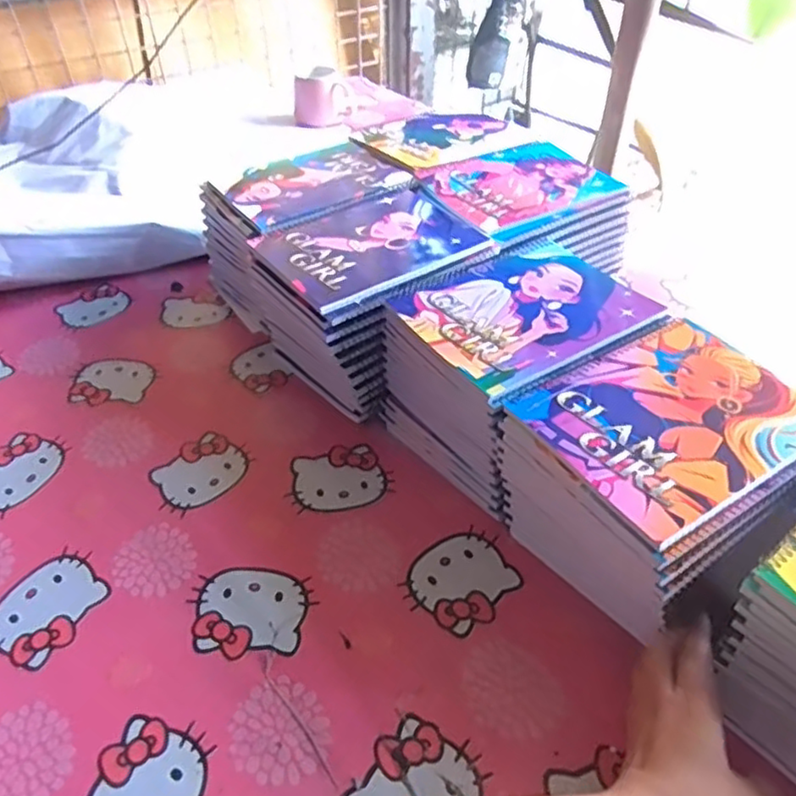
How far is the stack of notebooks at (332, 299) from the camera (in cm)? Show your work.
Opposite edges: (205, 185), (497, 249)
Actual size ~ 33.2 cm
Size in pixels = sqrt((497 - 205)**2 + (249 - 185)**2) = 299 px
Focal length ~ 650 px
Distance from the camera = focal length * actual size / size in pixels = 650 * 33.2 / 299 = 72.2 cm
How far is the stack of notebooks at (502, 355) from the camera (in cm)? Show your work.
Opposite edges: (573, 254), (414, 453)
Actual size ~ 23.4 cm
Size in pixels = sqrt((573 - 414)**2 + (453 - 254)**2) = 255 px
Distance from the camera = focal length * actual size / size in pixels = 650 * 23.4 / 255 = 59.6 cm
